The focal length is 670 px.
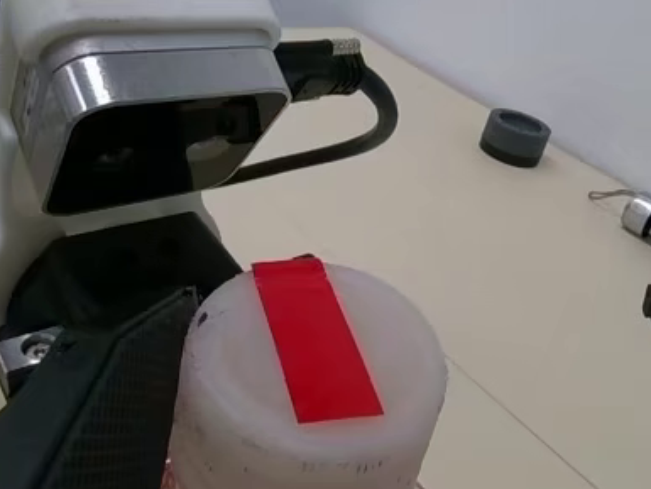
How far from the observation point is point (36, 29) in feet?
0.355

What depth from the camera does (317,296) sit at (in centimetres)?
11.0

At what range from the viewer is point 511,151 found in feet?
2.139

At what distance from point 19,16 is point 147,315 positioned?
6.1cm

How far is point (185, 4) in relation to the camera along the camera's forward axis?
0.119 meters

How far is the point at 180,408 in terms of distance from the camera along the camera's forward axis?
100mm

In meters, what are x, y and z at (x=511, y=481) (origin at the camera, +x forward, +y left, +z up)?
(0.313, -0.089, -0.114)

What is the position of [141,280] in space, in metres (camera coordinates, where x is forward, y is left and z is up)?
(0.151, 0.041, -0.008)

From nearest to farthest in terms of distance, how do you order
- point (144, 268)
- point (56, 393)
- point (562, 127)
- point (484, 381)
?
point (56, 393) < point (144, 268) < point (484, 381) < point (562, 127)

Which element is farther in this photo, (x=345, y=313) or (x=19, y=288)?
(x=19, y=288)

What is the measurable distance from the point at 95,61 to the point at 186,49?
0.65 inches

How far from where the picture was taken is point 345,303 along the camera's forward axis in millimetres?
110

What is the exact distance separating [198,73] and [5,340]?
0.248ft

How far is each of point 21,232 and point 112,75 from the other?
0.057 meters

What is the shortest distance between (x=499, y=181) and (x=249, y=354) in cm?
54.7

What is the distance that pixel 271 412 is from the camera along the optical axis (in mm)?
94

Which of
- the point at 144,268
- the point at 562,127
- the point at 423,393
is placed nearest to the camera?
the point at 423,393

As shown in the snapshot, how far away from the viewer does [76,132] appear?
0.109 meters

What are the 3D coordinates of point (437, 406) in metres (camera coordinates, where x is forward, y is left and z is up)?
(0.101, -0.017, -0.025)

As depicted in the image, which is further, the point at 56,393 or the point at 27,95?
the point at 27,95

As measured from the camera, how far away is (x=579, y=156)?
2.358ft

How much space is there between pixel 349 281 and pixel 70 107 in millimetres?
53

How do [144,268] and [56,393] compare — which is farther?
[144,268]
